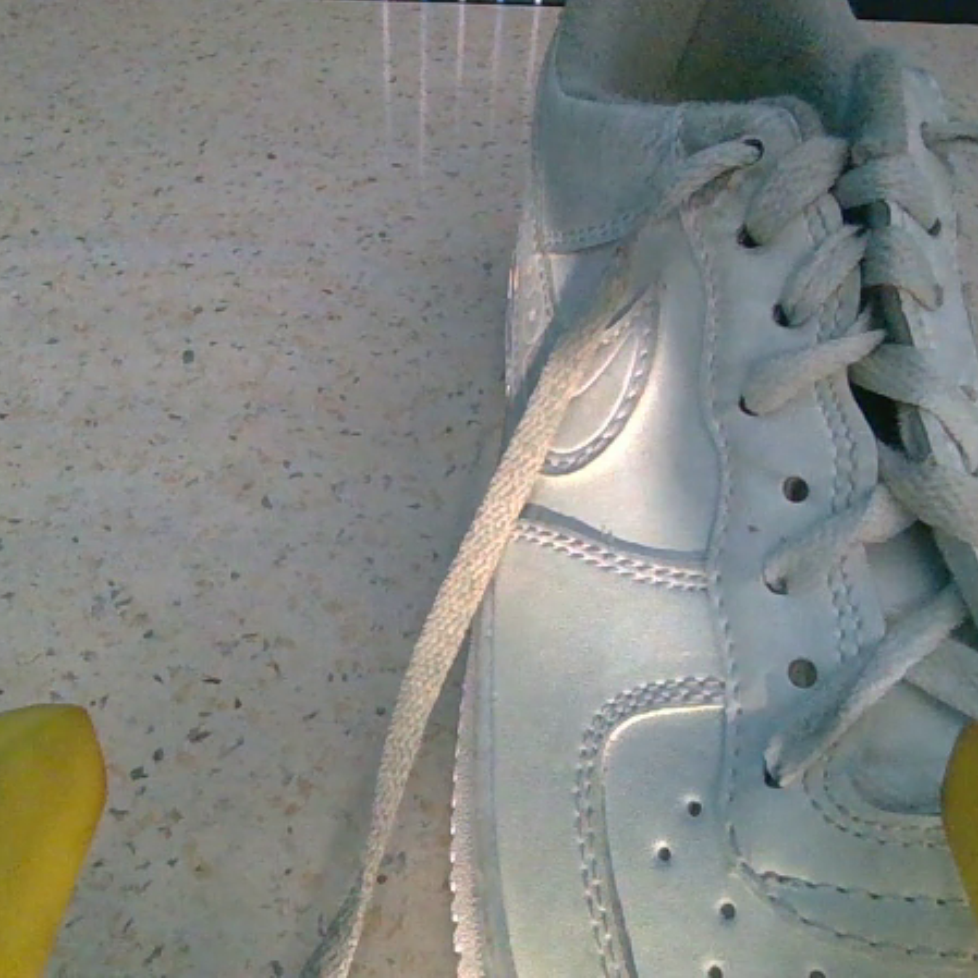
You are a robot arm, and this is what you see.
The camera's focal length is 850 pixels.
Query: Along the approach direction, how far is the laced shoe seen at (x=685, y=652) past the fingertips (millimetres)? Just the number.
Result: 27
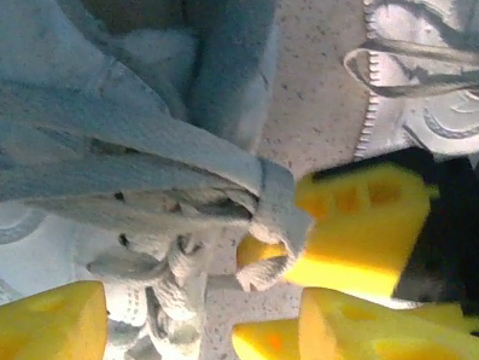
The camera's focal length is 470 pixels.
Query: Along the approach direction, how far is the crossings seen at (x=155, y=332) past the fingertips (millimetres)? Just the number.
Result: 18
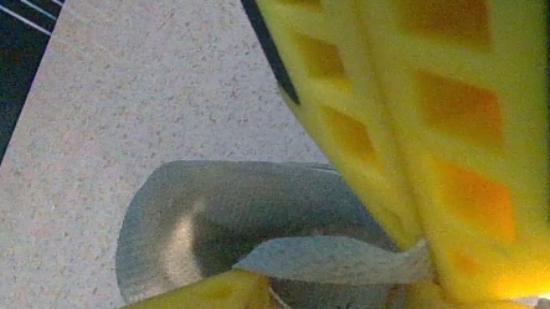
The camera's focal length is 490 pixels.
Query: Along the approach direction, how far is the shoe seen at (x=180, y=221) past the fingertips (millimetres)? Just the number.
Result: 47
